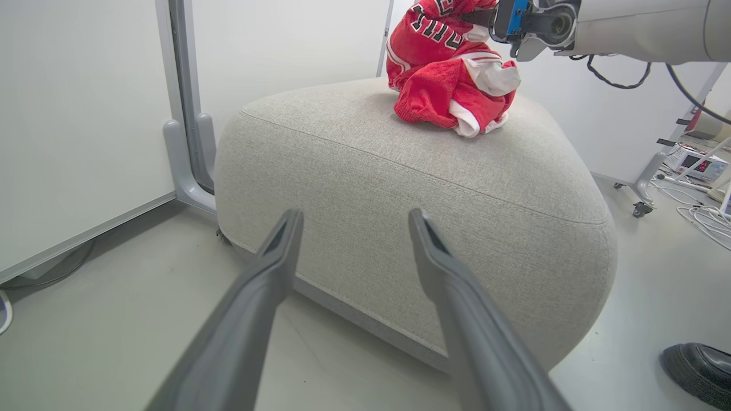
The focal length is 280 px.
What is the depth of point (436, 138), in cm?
35.0
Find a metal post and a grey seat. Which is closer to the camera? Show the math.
Metal post: pixel (183, 115), depth ≈ 61.6 cm
Grey seat: pixel (400, 188), depth ≈ 31.6 cm
Compare the depths: 31.6 < 61.6
Answer: grey seat
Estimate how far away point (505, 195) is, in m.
0.291
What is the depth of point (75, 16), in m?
0.381
